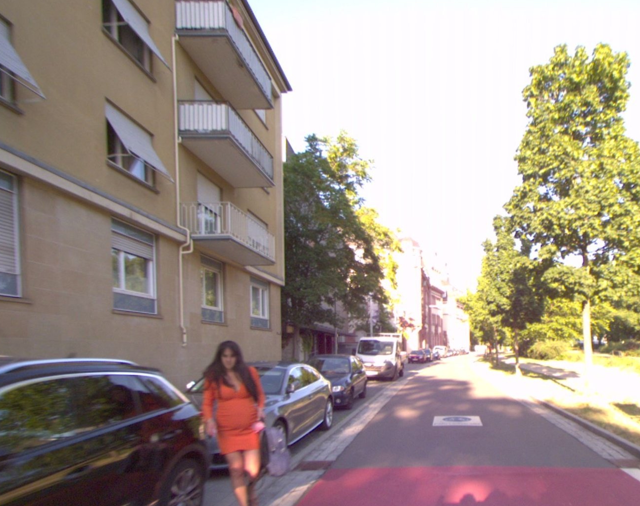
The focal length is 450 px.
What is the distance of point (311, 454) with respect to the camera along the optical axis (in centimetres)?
715

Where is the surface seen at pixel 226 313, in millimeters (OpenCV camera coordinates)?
(-3024, 2190, 16781)

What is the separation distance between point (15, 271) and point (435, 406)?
29.8ft

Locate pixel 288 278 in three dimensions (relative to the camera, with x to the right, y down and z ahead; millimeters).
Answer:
(-1406, 1395, 24966)

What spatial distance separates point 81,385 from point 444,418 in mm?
7568

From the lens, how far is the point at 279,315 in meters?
22.2

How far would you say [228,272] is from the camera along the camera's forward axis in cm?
1725

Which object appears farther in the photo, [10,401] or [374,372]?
[374,372]

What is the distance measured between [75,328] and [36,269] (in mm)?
1324

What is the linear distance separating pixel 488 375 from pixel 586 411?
15.7 metres

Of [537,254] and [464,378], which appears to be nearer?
[537,254]

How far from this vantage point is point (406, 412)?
1105cm

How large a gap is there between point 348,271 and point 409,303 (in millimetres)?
46675

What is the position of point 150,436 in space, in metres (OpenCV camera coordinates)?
(-1.34, 1.51, 3.89)

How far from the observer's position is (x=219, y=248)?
1475cm

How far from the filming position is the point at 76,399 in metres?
3.34

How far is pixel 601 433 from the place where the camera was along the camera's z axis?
6793 mm

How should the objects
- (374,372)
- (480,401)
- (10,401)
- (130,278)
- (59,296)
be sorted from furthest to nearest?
(374,372) → (130,278) → (480,401) → (59,296) → (10,401)

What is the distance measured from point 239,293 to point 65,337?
8.26m

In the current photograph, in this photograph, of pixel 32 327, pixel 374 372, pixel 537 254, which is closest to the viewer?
pixel 32 327

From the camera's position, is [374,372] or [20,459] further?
[374,372]

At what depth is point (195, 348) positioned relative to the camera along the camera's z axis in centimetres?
1449

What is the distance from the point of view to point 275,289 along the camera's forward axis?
21.9 m
